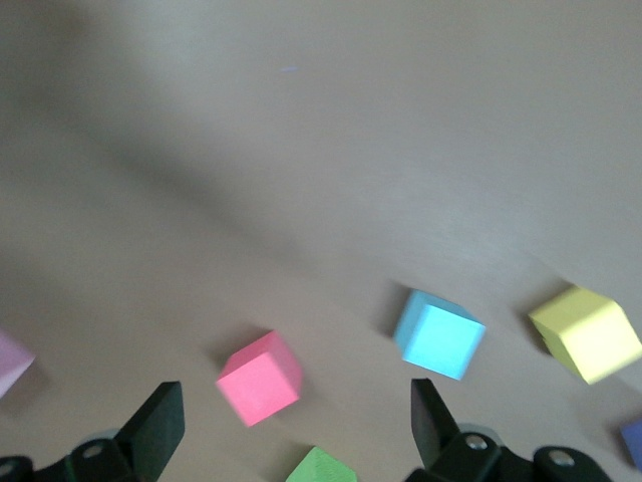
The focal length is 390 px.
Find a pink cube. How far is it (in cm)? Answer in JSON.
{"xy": [259, 379], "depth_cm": 38.0}
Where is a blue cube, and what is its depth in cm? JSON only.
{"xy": [437, 335], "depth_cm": 37.0}
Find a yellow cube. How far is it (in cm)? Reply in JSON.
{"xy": [587, 331], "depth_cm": 37.1}
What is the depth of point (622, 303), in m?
0.428
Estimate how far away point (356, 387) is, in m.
0.444
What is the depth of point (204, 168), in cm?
40.9
